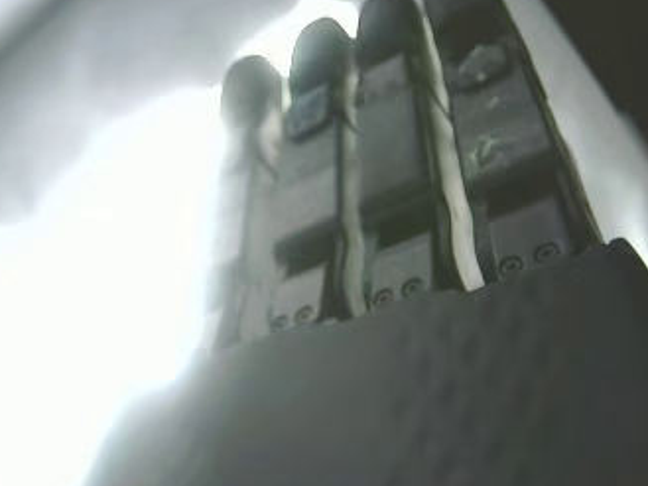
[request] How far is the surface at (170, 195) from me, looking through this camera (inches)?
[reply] 15.6 inches
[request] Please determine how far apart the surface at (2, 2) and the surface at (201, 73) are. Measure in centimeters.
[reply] 11.7 centimeters
